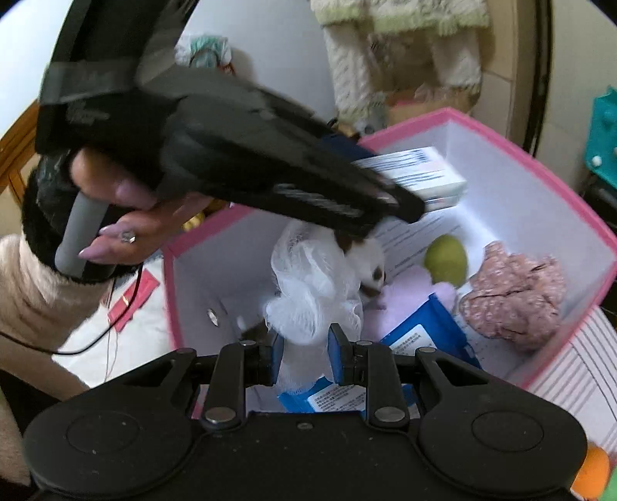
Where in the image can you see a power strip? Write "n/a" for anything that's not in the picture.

n/a

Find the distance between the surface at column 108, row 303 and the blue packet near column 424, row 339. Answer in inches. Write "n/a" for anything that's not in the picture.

32.8

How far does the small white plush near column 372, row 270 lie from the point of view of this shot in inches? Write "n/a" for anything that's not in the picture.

8.1

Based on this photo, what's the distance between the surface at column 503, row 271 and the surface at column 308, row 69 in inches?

53.8

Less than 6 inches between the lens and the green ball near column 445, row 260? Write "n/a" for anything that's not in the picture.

nope

